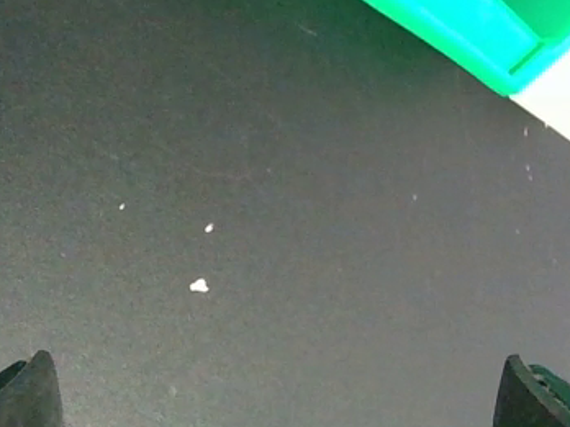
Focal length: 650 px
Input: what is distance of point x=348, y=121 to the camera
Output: 25.0 centimeters
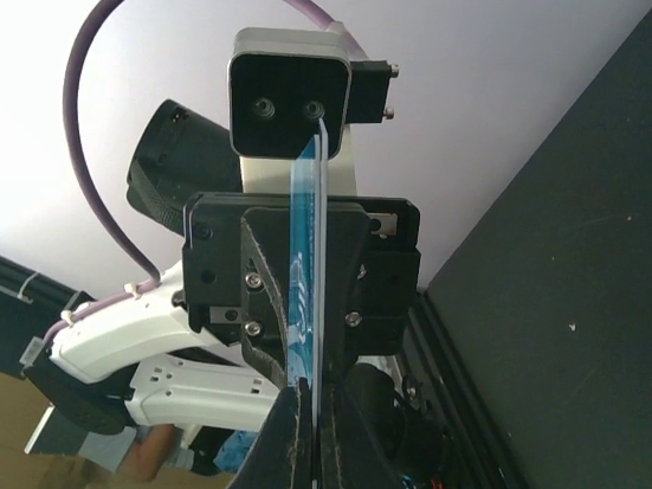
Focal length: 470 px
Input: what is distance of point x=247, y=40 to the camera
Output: 15.8 centimeters
